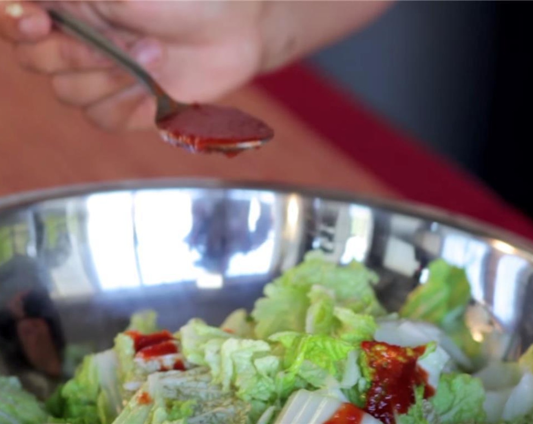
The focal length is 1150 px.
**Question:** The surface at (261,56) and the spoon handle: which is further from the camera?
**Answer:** surface at (261,56)

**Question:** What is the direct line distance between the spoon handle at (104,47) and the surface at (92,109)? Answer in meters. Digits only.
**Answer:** 0.108

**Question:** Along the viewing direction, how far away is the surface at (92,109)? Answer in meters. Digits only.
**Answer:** 0.700

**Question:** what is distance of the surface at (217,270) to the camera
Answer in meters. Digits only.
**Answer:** 0.599

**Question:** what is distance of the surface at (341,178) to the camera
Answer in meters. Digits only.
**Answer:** 0.782

